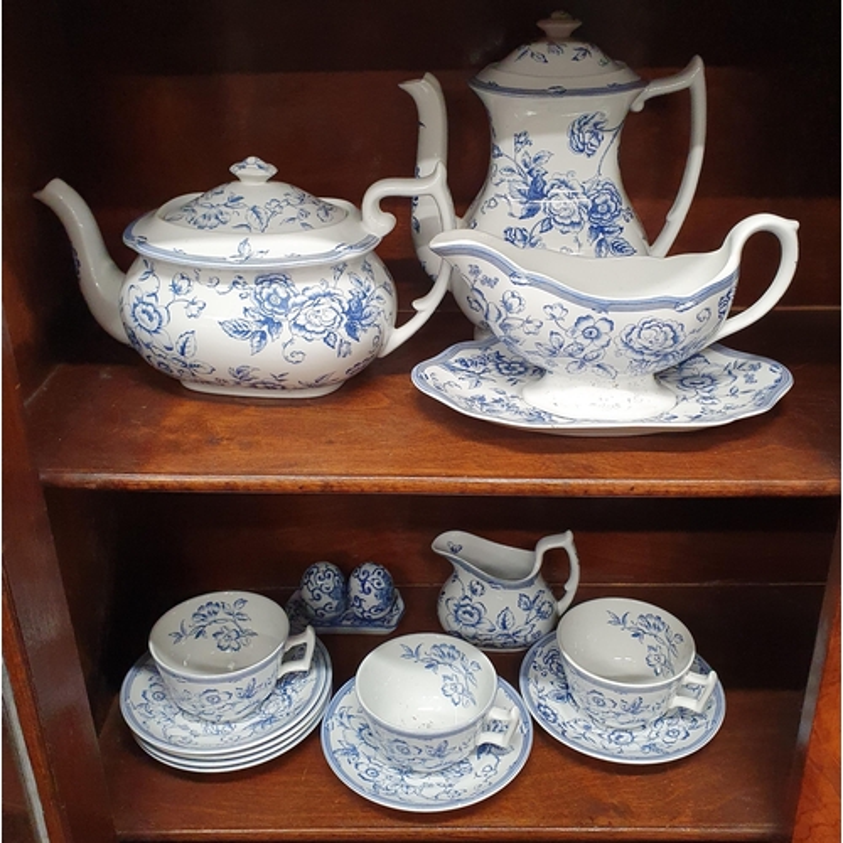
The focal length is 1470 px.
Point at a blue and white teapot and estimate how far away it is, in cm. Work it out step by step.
Position in the image: (252, 282)
Edges: (80, 275), (444, 292)
Size in pixels = sqrt((444 - 80)^2 + (292 - 275)^2) = 364 px
True size: about 22.3 cm
Depth = focal length * true size / size in pixels = 1470 * 22.3 / 364 = 90.1 cm
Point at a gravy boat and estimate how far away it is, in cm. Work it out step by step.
Position in the image: (609, 312)
Edges: (484, 319), (774, 306)
Size in pixels = sqrt((774 - 484)^2 + (319 - 306)^2) = 290 px
True size: about 17.2 cm
Depth = focal length * true size / size in pixels = 1470 * 17.2 / 290 = 87.2 cm
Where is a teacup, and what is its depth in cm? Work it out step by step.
Position in the image: (226, 653)
Edges: (157, 665), (314, 638)
Size in pixels = sqrt((314 - 157)^2 + (665 - 638)^2) = 159 px
True size: about 11.7 cm
Depth = focal length * true size / size in pixels = 1470 * 11.7 / 159 = 108.2 cm
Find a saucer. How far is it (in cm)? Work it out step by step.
Position in the image: (692, 385)
Edges: (415, 385), (786, 391)
Size in pixels = sqrt((786 - 415)^2 + (391 - 385)^2) = 371 px
True size: about 23.2 cm
Depth = focal length * true size / size in pixels = 1470 * 23.2 / 371 = 91.9 cm
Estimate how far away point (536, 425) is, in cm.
87.1
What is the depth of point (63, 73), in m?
0.98
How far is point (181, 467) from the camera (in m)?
0.86
